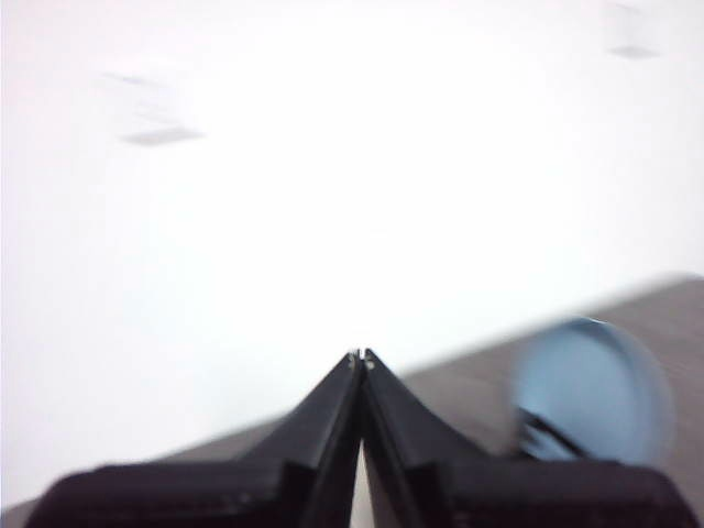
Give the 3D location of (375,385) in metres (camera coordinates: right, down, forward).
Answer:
(0.003, 0.026, 0.107)

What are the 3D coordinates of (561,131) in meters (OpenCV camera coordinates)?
(0.367, -0.243, 0.915)

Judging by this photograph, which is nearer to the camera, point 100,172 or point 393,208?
point 100,172

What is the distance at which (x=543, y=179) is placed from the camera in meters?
0.924

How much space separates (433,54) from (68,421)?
78.8cm

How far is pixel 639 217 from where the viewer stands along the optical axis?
1.018 m

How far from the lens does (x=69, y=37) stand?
63.6cm

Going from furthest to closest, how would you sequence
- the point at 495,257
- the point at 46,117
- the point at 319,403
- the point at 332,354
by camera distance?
the point at 495,257 > the point at 332,354 > the point at 46,117 > the point at 319,403

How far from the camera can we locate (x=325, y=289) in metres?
0.821

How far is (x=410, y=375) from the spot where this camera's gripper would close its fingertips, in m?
0.812

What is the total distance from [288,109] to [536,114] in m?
0.445

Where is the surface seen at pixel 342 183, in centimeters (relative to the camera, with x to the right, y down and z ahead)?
(-2.8, -13.0, 79.4)

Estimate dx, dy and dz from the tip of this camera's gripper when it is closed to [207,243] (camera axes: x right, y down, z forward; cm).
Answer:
(-22.6, -5.8, 60.6)

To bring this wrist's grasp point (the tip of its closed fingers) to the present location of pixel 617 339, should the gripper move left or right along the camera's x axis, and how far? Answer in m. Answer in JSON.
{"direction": "right", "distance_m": 0.300}

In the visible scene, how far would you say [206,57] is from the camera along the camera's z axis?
69.3 centimetres

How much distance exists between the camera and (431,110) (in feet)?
2.702

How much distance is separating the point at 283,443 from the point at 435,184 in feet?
2.615

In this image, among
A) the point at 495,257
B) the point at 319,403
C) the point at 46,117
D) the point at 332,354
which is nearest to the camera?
the point at 319,403

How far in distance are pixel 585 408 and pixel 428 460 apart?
0.611 metres

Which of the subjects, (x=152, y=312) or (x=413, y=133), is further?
(x=413, y=133)

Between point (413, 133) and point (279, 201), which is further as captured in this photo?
point (413, 133)

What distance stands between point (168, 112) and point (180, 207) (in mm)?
130

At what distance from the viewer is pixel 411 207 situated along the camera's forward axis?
84.5cm

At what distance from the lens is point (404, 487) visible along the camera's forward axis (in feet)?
0.246

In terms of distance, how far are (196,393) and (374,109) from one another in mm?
526

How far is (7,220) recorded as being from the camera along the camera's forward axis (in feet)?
2.134

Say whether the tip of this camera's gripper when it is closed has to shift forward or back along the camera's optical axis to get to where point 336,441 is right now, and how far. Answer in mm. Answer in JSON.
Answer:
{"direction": "back", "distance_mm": 42}
